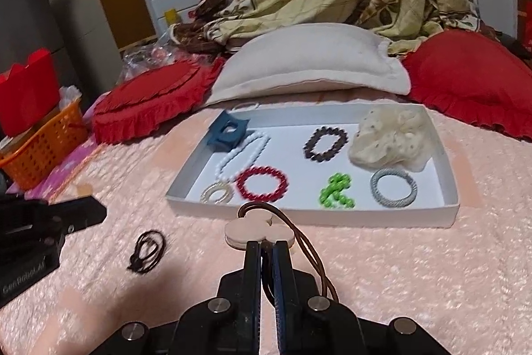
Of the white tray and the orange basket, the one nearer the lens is the white tray.
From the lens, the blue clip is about 41.6 centimetres away.
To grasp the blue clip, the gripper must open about 5.5 centimetres.
